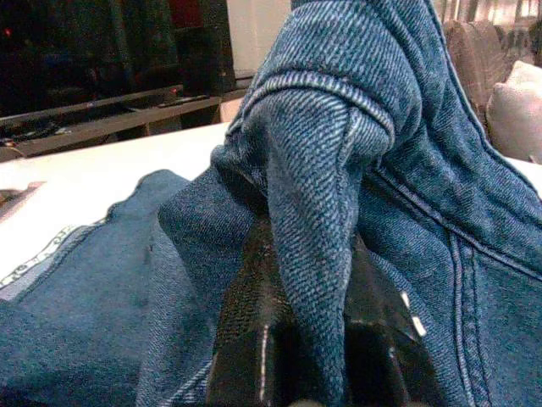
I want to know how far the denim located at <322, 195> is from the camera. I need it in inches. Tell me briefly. About 2.3 in from the camera.
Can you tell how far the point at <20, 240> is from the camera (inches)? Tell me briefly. Roughly 13.3 in.
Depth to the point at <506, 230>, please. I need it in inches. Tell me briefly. Roughly 4.7 in.
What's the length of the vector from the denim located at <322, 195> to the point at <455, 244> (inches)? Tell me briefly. Straight line: 3.0 in.
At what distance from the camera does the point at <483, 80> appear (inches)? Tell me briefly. Looks like 33.4 in.
